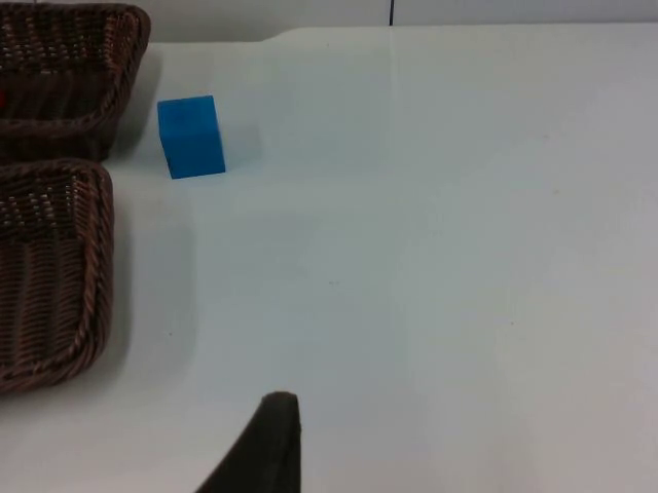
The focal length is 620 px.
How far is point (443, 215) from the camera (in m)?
0.530
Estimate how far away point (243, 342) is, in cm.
45.1
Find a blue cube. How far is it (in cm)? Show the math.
Position in the image: (192, 137)
Endpoints: (185, 99), (195, 175)
Size in pixels = √((195 - 185)² + (175 - 99)²) = 77 px
True size ≈ 6.6 cm
Depth = focal length · true size / size in pixels = 620 · 6.6 / 77 = 53.1 cm
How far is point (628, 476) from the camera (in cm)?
38.5
